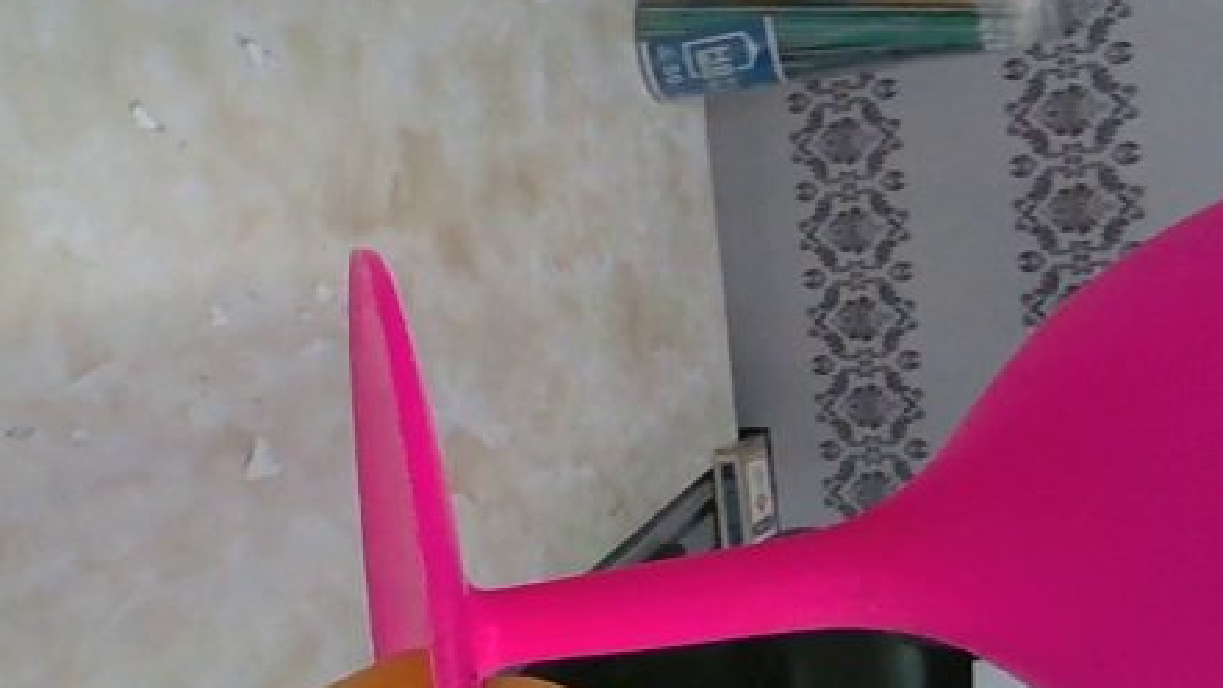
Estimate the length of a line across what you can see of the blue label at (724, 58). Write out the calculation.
Real span: about 6.8 cm
Edge pixels: (647, 74), (775, 48)
Span in the image = sqrt((775 - 647)^2 + (74 - 48)^2) = 131 px
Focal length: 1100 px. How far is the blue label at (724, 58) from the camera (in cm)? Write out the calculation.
Distance = focal length * real span / span in the image = 1100 * 6.8 / 131 = 57.1 cm
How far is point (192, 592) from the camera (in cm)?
27.7
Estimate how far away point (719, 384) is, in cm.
68.5
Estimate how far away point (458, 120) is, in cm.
41.4
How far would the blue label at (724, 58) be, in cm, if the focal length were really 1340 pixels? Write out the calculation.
Distance = focal length * real span / span in the image = 1340 * 6.8 / 131 = 69.6 cm
